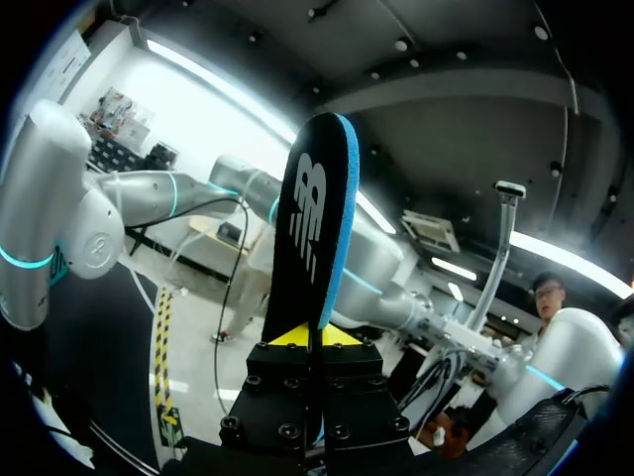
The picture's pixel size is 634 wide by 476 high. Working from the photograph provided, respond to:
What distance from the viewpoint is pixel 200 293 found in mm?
2336

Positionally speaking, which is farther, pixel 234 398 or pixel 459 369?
pixel 234 398

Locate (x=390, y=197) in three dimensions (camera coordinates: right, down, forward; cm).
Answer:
(143.0, -91.0, 388.6)

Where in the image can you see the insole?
(311, 218)

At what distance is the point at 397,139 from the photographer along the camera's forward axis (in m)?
2.657

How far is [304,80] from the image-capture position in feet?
7.861

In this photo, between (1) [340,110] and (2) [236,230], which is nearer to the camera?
(1) [340,110]

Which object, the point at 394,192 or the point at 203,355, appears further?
the point at 394,192

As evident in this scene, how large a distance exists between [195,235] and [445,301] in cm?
670.7

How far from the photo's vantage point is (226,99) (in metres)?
2.318

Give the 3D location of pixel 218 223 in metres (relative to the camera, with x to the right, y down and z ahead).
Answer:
(-1.403, -0.286, 2.696)

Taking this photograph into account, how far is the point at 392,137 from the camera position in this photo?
268.5 centimetres

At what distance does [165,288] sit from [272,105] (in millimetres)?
2759

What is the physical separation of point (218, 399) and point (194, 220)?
85.11 inches

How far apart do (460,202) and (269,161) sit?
3.200m

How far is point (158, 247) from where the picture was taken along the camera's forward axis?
2.405 m

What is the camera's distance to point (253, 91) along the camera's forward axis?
2.208m

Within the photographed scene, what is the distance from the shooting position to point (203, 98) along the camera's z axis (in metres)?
2.131
